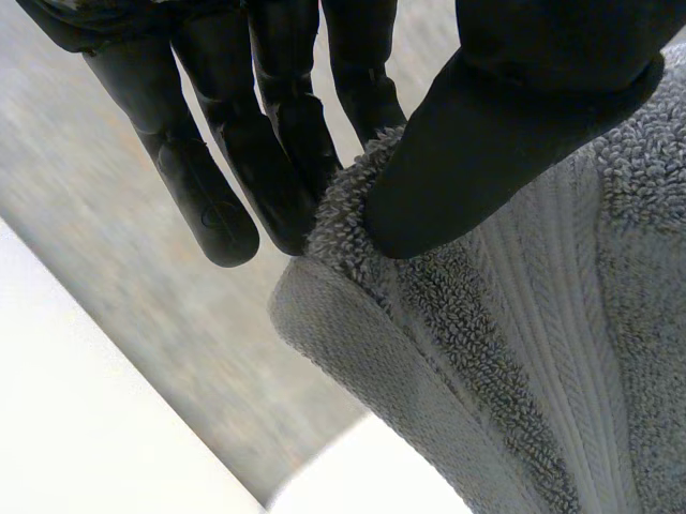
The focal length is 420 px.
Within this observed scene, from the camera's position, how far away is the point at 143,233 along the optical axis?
661 millimetres

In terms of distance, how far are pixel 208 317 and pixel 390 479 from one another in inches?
14.49

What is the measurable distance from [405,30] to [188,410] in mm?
728

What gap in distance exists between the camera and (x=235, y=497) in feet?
2.12

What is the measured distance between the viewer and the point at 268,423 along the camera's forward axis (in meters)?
0.71

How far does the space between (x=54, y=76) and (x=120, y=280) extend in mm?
321

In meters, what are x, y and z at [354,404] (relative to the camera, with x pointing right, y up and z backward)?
(0.018, -0.250, -0.730)

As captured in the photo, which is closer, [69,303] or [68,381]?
[68,381]

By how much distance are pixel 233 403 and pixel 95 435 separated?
22.8cm

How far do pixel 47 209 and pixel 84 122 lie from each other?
0.14 m

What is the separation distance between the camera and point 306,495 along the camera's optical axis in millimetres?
647

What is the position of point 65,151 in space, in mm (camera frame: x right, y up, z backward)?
(-425, 167, -637)

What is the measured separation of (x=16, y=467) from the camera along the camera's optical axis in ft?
1.34

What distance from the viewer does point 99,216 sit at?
25.60 inches

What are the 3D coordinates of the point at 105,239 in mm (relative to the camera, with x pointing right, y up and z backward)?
(-373, 33, -654)

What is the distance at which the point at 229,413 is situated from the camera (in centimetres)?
70.0

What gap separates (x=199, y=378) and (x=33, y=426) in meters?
0.26

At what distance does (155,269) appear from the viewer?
667 mm

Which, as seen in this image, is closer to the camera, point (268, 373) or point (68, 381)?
point (68, 381)

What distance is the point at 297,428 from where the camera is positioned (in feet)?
2.35

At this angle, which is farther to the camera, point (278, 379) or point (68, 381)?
point (278, 379)
